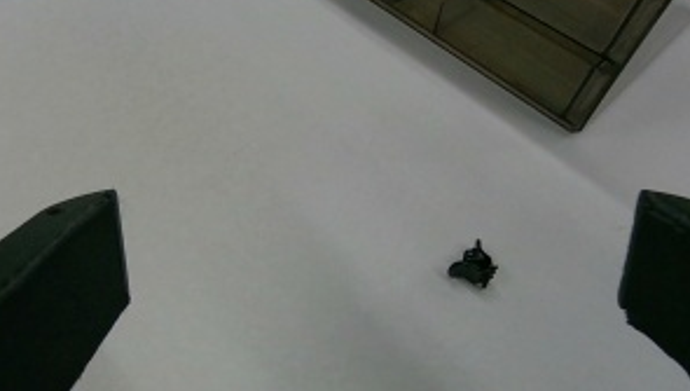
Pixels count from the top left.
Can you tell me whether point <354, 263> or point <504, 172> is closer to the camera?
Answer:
Point <354, 263>
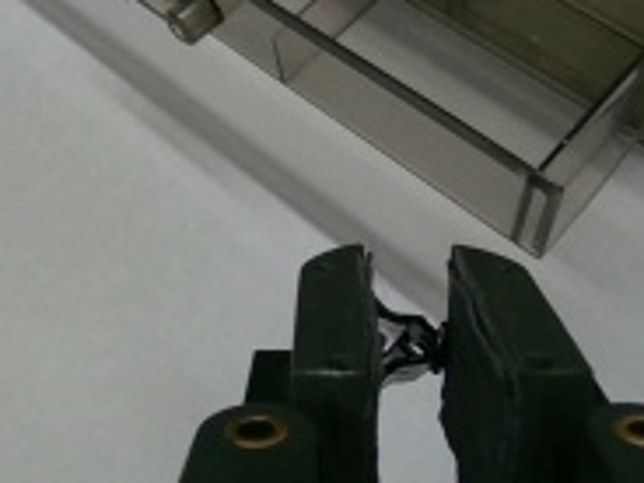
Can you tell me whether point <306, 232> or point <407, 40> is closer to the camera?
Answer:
Point <306, 232>
